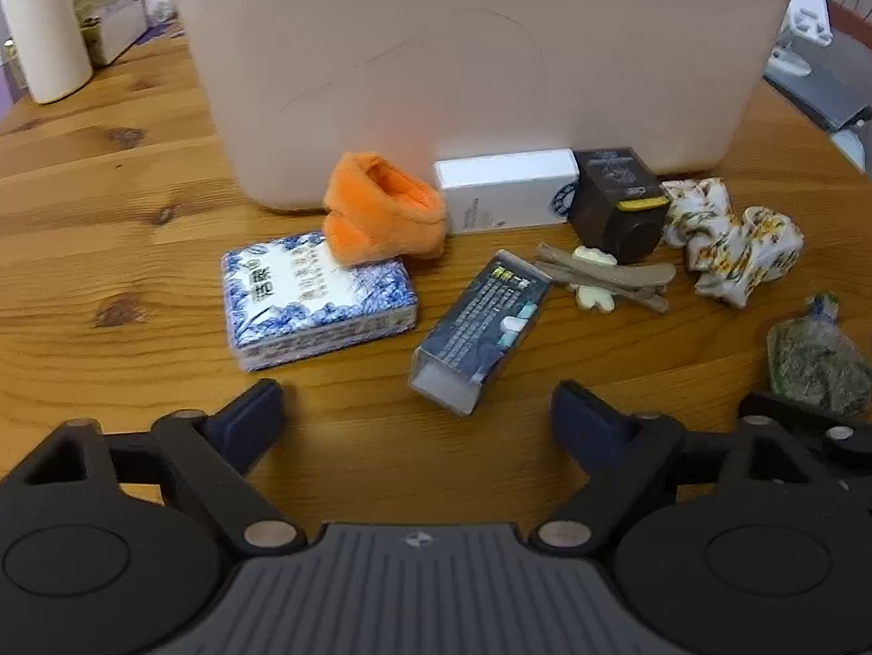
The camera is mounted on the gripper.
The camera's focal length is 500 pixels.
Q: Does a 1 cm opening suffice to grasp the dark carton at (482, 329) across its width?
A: No
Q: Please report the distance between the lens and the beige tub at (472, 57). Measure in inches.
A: 6.7 in
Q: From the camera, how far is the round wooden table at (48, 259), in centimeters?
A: 21.2 cm
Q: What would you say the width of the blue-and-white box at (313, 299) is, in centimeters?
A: 4.6 cm
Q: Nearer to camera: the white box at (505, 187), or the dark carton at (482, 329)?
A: The dark carton
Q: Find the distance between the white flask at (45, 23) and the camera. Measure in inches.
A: 12.0 in
